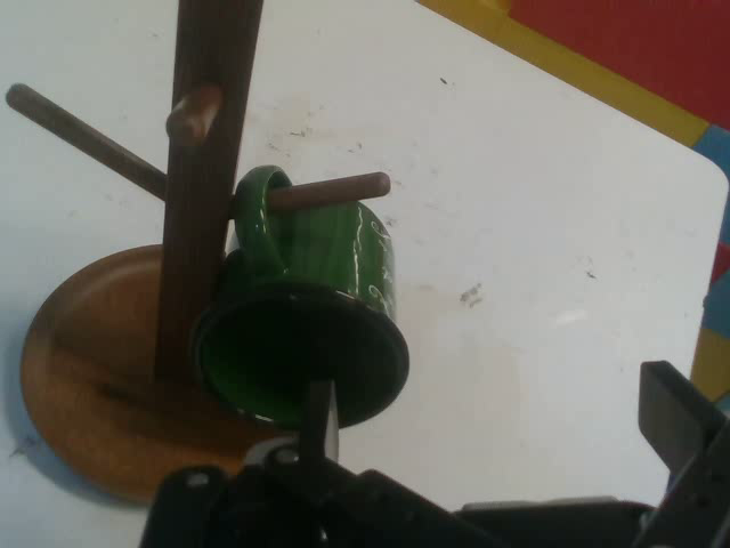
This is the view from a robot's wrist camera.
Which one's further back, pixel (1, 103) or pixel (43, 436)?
pixel (1, 103)
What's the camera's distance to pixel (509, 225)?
51.4 centimeters
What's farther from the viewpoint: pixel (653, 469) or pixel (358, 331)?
pixel (653, 469)
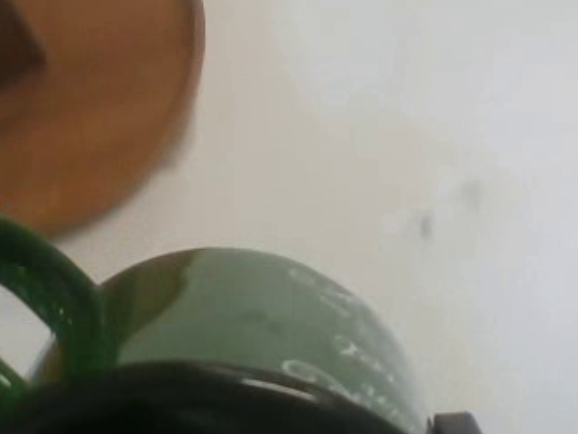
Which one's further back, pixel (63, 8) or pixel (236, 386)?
pixel (63, 8)
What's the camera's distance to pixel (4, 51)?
38.5 centimeters
